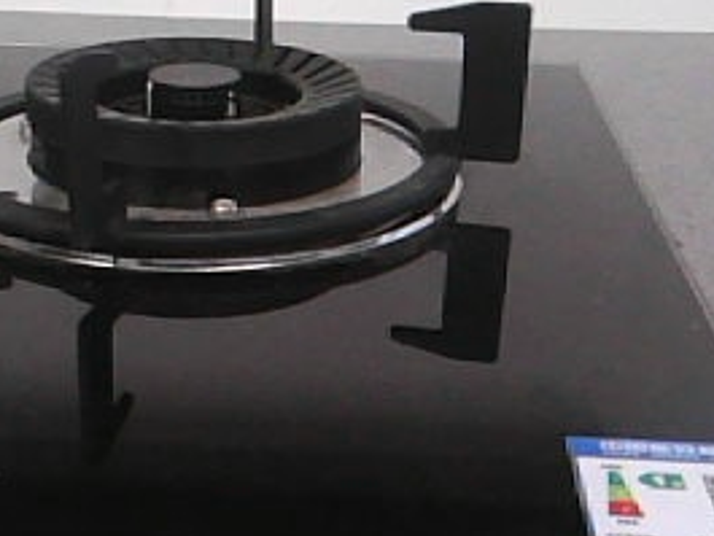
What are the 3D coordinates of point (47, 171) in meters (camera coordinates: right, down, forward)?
(-0.096, -0.030, 0.412)

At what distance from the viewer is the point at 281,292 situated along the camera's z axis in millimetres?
363

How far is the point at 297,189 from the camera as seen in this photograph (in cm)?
40.9

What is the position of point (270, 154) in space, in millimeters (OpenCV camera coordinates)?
(-26, -34, 401)

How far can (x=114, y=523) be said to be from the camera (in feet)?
0.837

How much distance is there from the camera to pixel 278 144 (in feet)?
1.318

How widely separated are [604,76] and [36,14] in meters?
0.296

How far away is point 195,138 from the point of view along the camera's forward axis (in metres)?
0.392

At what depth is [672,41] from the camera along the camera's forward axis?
692mm

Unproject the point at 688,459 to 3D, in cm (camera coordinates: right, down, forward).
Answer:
(7.1, 4.1, 28.8)

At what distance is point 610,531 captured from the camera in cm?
25.9

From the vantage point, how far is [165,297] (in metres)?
0.356

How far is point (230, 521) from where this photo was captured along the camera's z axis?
25.7cm
